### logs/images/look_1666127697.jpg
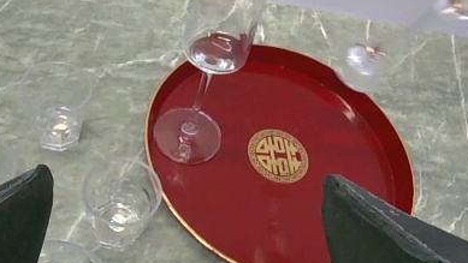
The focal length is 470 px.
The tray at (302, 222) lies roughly 0.356 m from the fingertips.
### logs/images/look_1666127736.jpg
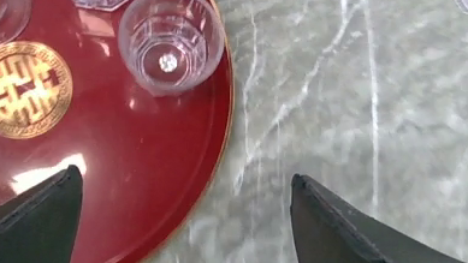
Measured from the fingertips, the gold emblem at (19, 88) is 0.232 m away.
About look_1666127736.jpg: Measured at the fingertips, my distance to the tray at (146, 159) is 0.198 m.
